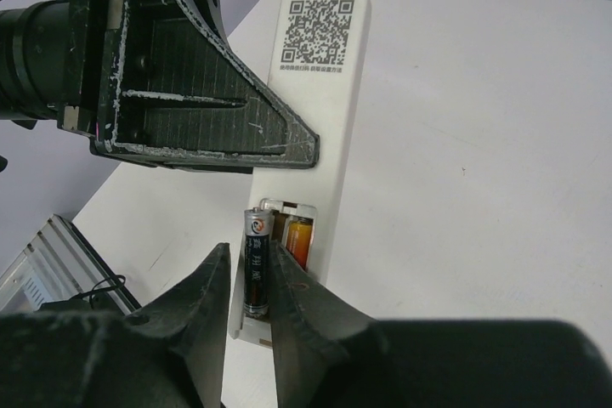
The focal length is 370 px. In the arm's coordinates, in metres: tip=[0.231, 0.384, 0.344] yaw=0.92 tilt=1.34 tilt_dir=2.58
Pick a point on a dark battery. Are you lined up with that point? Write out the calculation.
Dark battery: pixel (259, 217)
Going straight down, the gripper lands at: (251, 251)
Gap right in the picture ≈ 0.006 m
Gap up in the picture ≈ 0.012 m
Picture right, in the arm's axes = (cos(yaw), sin(yaw)) = (cos(0.92), sin(0.92)) = (0.606, 0.796)
Picture up, in the arm's axes = (-sin(yaw), cos(yaw)) = (-0.796, 0.606)
Move = gap right · picture right + gap up · picture up = 0.006 · (0.606, 0.796) + 0.012 · (-0.796, 0.606) = (-0.006, 0.012) m
Target = tip + move = (0.231, 0.384) + (-0.006, 0.012) = (0.225, 0.396) m
Distance to move = √((-0.006)² + 0.012²) = 0.013 m
Lined up (within 0.02 m)? 0.013 < 0.02, so yes
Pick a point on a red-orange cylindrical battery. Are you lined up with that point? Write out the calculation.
Red-orange cylindrical battery: pixel (302, 227)
Going straight down, the gripper lands at: (251, 251)
Gap right in the picture ≈ 0.021 m
Gap up in the picture ≈ 0.009 m
Picture right, in the arm's axes = (cos(yaw), sin(yaw)) = (cos(0.92), sin(0.92)) = (0.606, 0.796)
Picture up, in the arm's axes = (-sin(yaw), cos(yaw)) = (-0.796, 0.606)
Move = gap right · picture right + gap up · picture up = 0.021 · (0.606, 0.796) + 0.009 · (-0.796, 0.606) = (0.006, 0.022) m
Target = tip + move = (0.231, 0.384) + (0.006, 0.022) = (0.237, 0.406) m
Distance to move = √(0.006² + 0.022²) = 0.023 m
Lined up (within 0.02 m)? 0.023 ≥ 0.02, so no
